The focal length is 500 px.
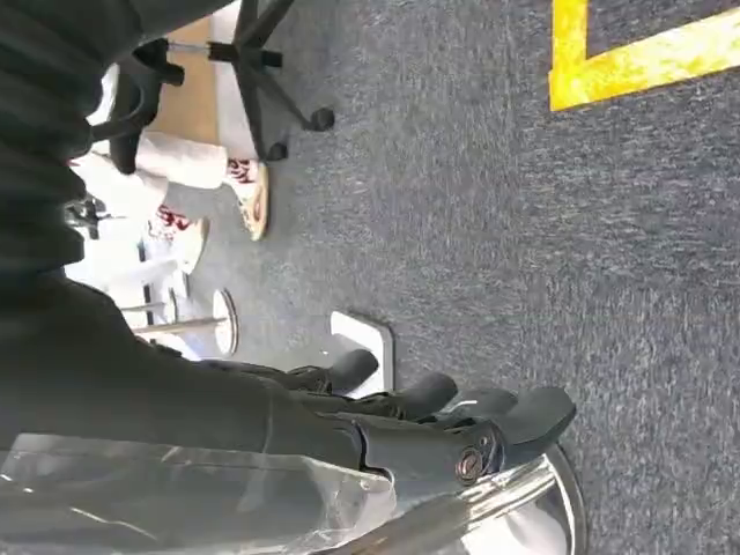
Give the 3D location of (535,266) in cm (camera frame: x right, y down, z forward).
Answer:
(26.9, -1.8, 78.8)

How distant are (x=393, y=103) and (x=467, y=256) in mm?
397

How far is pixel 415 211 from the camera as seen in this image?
105.8cm

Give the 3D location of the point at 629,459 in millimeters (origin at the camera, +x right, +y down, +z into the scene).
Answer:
(368, 259, 673)

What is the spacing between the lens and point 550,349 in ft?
2.556

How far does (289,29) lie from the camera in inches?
59.11

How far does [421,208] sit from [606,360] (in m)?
0.496

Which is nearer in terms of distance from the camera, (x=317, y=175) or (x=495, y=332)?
(x=495, y=332)

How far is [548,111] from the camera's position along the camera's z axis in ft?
2.418

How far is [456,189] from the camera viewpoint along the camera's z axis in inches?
36.95

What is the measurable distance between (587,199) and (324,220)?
34.19 inches

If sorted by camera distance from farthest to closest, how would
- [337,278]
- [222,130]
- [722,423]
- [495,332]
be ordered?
[222,130] → [337,278] → [495,332] → [722,423]

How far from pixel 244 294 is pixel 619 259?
1736 mm

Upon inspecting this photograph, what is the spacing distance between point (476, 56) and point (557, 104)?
8.20 inches

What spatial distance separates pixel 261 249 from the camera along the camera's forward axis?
75.38 inches

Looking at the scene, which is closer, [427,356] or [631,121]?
[631,121]

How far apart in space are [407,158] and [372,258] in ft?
0.891

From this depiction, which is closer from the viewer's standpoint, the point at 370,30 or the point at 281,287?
the point at 370,30

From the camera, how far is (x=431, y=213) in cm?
101.2

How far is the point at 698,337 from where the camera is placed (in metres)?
0.575

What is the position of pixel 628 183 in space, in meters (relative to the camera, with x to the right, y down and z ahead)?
(0.344, -0.126, 0.636)

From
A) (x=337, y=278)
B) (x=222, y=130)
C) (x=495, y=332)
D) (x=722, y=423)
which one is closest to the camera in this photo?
(x=722, y=423)

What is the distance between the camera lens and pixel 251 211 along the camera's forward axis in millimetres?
1887
